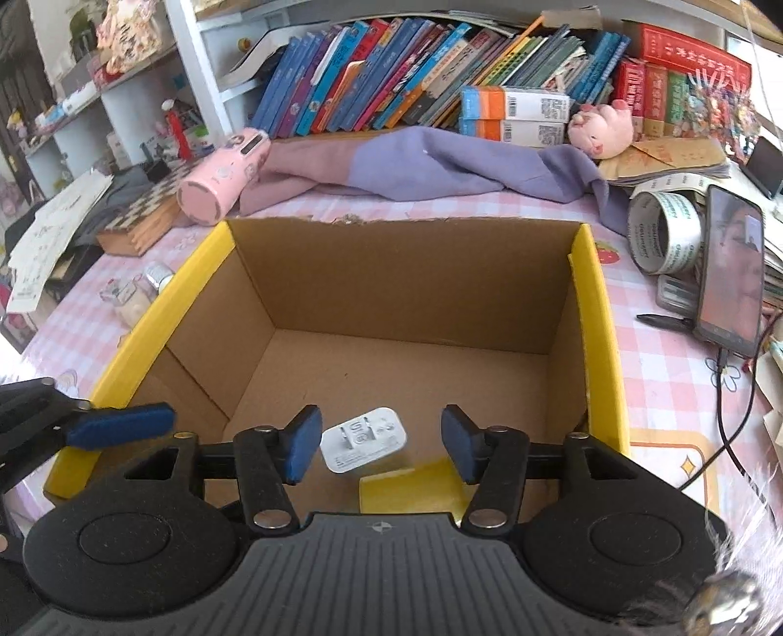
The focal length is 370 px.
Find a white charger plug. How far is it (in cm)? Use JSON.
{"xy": [365, 441], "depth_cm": 18.5}
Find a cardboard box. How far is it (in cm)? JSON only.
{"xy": [595, 343], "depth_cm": 13.8}
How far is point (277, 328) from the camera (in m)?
0.324
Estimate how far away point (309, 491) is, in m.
0.224
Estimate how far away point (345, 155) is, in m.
0.443
